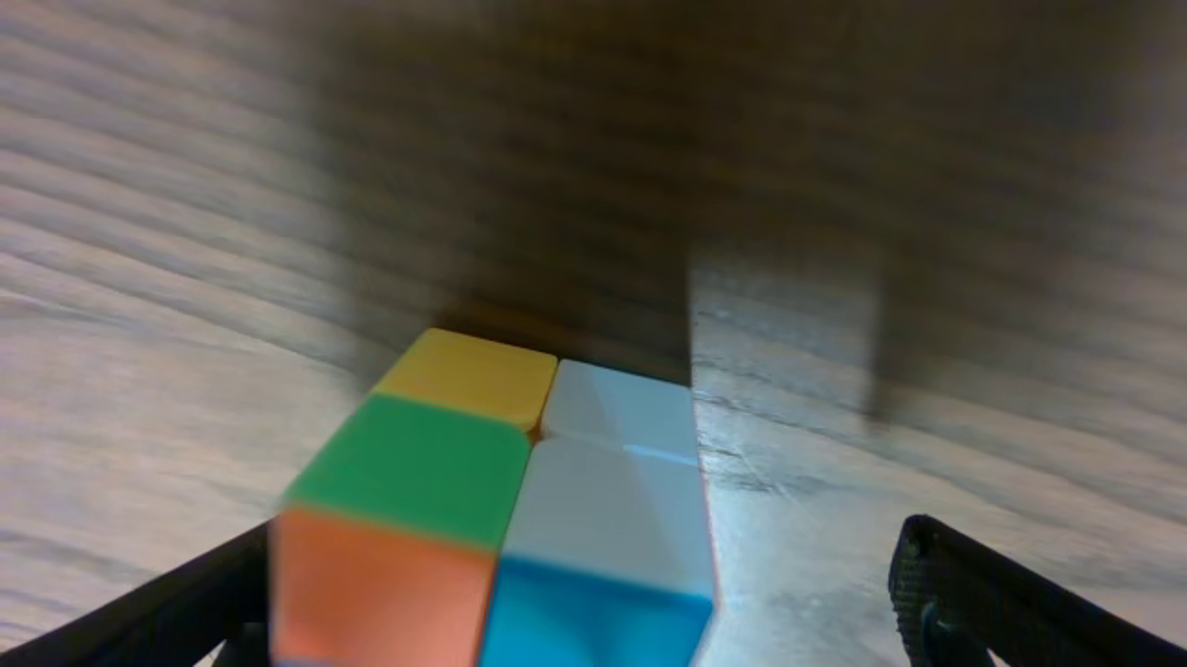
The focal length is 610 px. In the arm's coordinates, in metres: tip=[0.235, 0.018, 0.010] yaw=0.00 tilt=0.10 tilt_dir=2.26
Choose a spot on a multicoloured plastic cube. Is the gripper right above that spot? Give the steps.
Multicoloured plastic cube: at (501, 501)
Going straight down, the gripper lands at: (603, 459)
Error right in the picture ≈ -0.010 m
Error up in the picture ≈ 0.021 m (measured in the arm's xy plane; from this camera angle, the point appears below the landing spot)
Picture right, in the arm's axes = (cos(yaw), sin(yaw)) = (cos(0.00), sin(0.00)) = (1.000, 0.000)
Picture up, in the arm's axes = (-sin(yaw), cos(yaw)) = (0.000, 1.000)
Move = error right * picture right + error up * picture up = -0.010 * (1.000, 0.000) + 0.021 * (0.000, 1.000) = (-0.010, 0.021) m
New position = tip + move = (0.235, 0.018) + (-0.010, 0.021) = (0.225, 0.039) m
Length of the move = sqrt((-0.010)^2 + 0.021^2) = 0.023 m
Lined up (within 0.02 m)? 0.023 >= 0.02, so no
